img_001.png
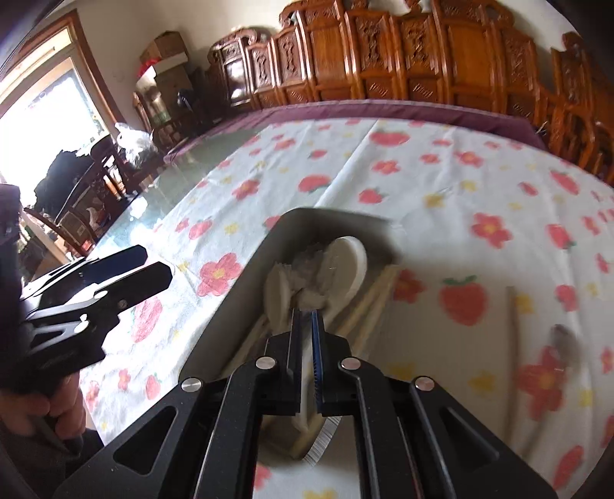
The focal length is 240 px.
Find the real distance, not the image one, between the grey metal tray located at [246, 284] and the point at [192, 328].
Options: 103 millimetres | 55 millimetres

103 millimetres

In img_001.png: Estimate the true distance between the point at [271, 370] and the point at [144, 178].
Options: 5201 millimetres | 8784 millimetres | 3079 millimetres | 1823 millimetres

1823 millimetres

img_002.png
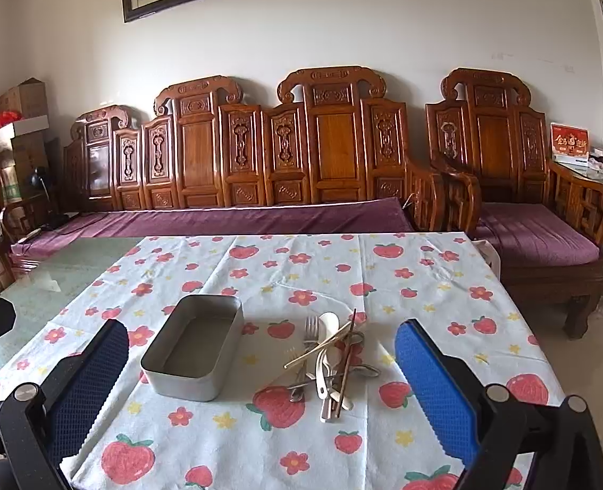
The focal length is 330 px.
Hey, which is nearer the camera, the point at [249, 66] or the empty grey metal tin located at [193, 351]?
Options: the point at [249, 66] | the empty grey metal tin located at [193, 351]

the empty grey metal tin located at [193, 351]

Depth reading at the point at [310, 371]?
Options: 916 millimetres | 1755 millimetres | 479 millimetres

479 millimetres

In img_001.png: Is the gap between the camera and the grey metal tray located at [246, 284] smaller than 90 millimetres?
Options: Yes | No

No

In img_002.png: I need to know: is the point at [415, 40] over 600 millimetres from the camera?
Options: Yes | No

Yes

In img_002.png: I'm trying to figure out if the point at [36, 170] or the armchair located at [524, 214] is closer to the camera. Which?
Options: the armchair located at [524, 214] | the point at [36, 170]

the armchair located at [524, 214]

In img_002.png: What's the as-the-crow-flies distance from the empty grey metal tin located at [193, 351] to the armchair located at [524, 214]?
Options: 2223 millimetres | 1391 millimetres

1391 millimetres

